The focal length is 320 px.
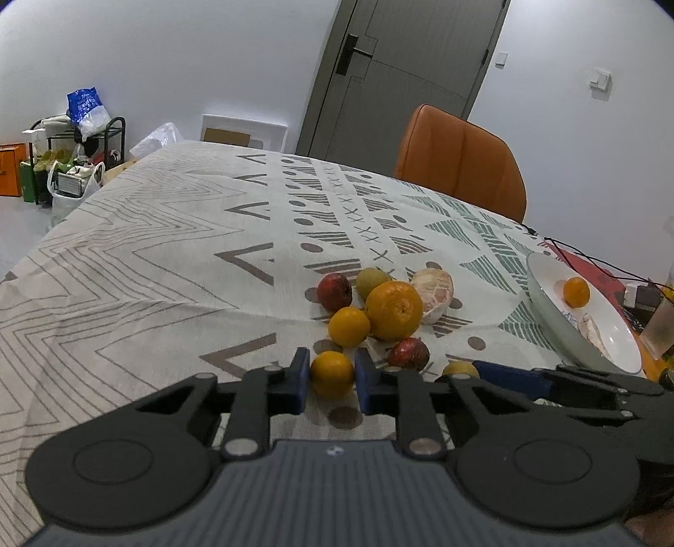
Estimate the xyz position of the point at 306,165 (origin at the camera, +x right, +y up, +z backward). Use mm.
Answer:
(-40, 170, -436)

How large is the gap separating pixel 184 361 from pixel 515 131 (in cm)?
157.5

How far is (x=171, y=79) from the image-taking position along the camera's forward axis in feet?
3.935

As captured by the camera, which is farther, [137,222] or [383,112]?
[383,112]

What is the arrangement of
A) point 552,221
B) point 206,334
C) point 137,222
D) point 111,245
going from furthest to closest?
point 552,221
point 137,222
point 111,245
point 206,334

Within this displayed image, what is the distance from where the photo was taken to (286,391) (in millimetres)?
96

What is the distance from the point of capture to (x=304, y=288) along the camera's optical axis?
0.219 m

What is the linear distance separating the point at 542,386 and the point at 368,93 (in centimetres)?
164.4

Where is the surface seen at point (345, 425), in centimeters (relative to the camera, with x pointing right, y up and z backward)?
(0.6, -7.2, -14.6)

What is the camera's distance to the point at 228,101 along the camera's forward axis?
53.05 inches

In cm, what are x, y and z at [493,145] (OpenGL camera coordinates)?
(47.2, 40.2, -77.7)

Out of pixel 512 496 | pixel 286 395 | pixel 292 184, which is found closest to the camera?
pixel 512 496

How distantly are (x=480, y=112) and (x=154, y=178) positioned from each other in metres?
1.723

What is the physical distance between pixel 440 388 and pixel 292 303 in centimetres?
12.8

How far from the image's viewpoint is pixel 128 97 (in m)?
1.193

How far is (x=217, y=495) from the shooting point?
43 millimetres

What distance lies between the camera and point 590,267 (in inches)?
23.33

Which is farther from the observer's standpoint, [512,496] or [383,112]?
[383,112]

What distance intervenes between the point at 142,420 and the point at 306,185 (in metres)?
0.347

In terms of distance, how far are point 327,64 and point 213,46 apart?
0.591 meters

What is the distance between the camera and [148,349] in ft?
0.463

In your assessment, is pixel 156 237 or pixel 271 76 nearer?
pixel 156 237

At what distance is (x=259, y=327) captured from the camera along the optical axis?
7.09 inches
